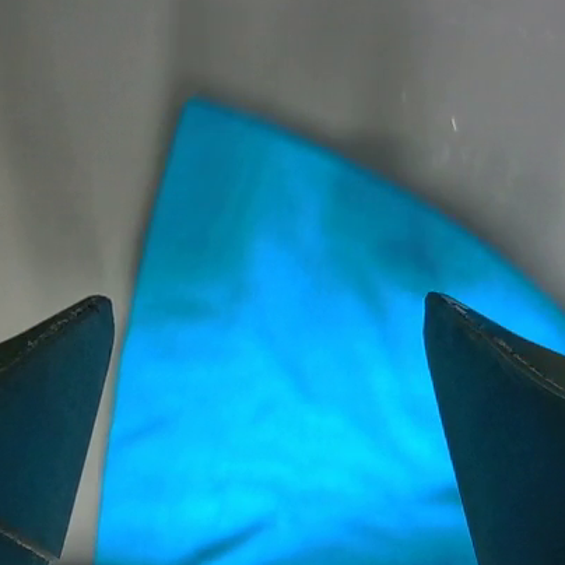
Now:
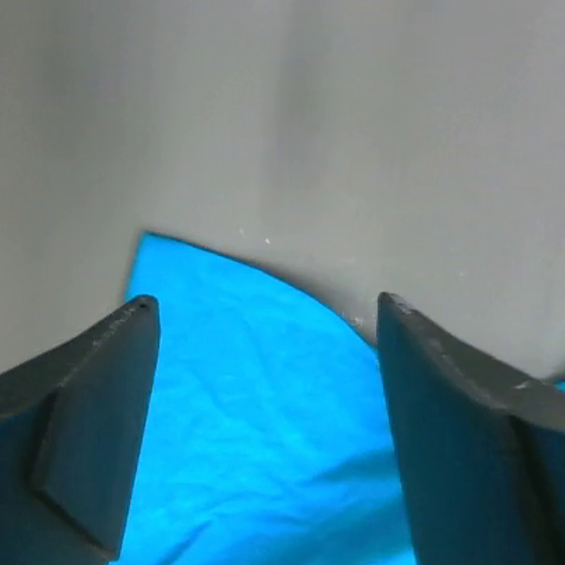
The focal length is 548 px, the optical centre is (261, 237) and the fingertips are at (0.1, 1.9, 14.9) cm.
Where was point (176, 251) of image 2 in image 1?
[229, 124]
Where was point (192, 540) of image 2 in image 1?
[243, 538]
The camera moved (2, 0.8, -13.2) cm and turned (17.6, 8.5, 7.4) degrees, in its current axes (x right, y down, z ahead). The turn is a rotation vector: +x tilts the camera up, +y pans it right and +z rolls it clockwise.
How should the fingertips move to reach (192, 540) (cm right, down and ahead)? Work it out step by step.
In image 1: (243, 538)
Lens distortion: small
Without the rotation = (243, 538) rotated by (-17.6, -8.5, -7.4) degrees = (207, 824)
Disparity in y = 824 - 540 = 284 px
Pixels from centre = 824 - 237 = 587 px
Depth = (focal length * move down - pixels from centre * move ahead) / disparity = (548 * 0.8 - 587 * (-13.2)) / 284 = (438.4 - (-7748.4)) / 284 = 8186.8 / 284 = 28.8 cm
Right of the camera ~ -3.7 cm
Down from the camera ~ 16.1 cm
Offset = (right, down, depth) - fingertips = (-3.7, 16.1, 28.8) - (0.1, 1.9, 14.9) = (-3.8, 14.2, 13.9) cm
Between the fingers? no
